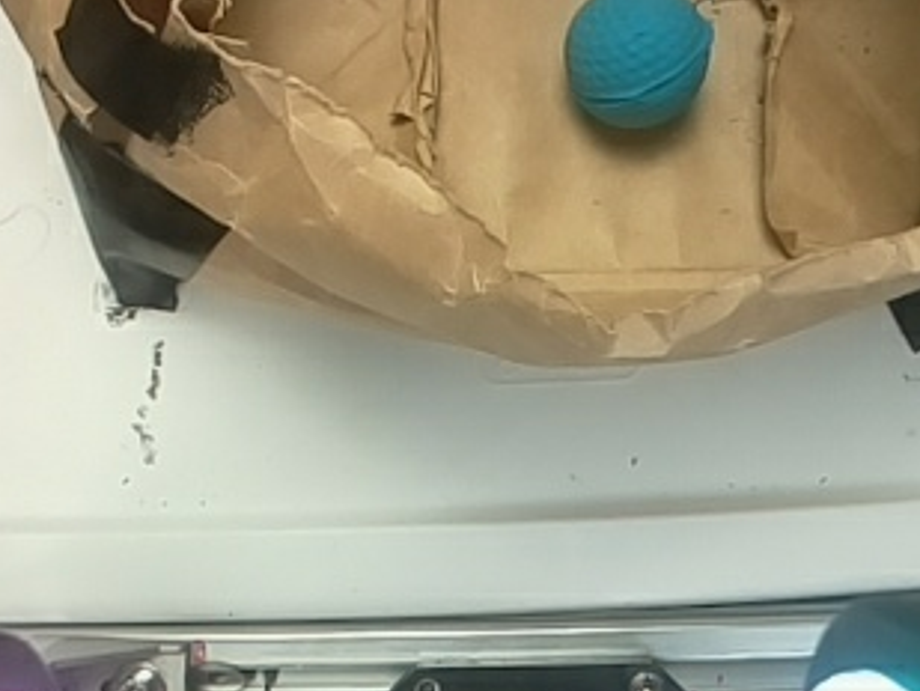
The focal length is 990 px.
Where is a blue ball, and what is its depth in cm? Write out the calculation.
Pixel: (641, 40)
Endpoints: (567, 55), (710, 55)
Span in pixels = 710 - 567 = 143 px
True span ≈ 4.0 cm
Distance = focal length * true span / span in pixels = 990 * 4.0 / 143 = 27.7 cm
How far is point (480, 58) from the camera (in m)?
0.296
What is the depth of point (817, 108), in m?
0.289
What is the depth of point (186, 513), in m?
0.296
